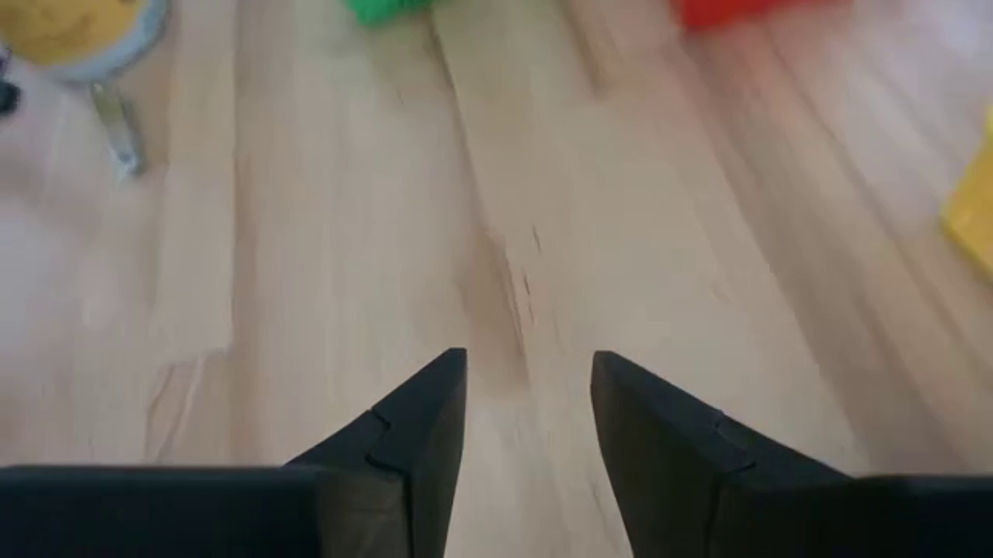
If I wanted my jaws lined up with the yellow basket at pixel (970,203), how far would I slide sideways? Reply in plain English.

Relative to the jaws, the side-to-side position of the yellow basket is 168 mm right.

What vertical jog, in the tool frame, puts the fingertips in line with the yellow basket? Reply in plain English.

According to the wrist camera, the yellow basket sits relative to the claw's center line at 18 mm up.

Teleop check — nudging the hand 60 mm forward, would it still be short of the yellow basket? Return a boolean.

true

